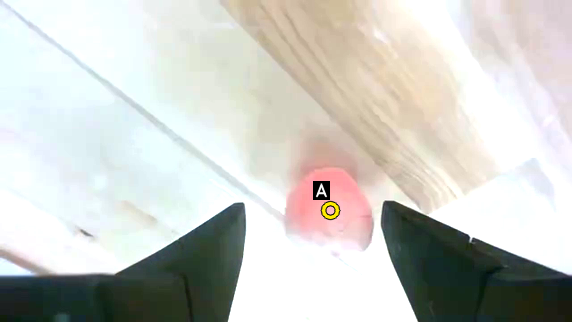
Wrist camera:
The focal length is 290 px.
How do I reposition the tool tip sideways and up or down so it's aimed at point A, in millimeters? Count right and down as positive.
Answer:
(+4, -5)
